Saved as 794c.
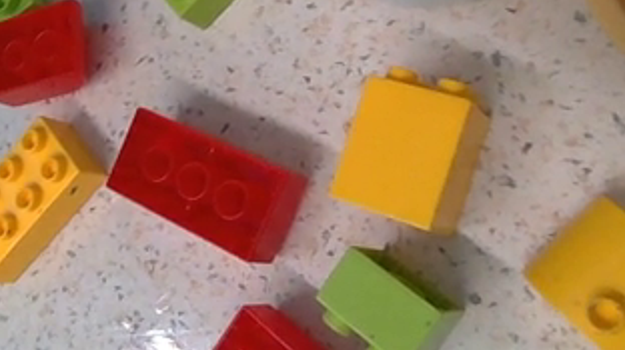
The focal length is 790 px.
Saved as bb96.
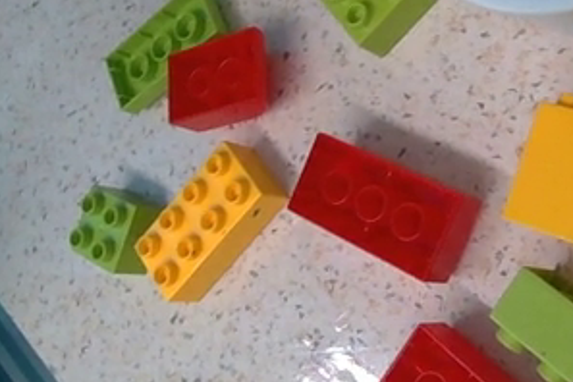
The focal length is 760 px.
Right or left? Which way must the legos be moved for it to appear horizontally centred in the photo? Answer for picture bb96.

left

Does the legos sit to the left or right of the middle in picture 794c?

left

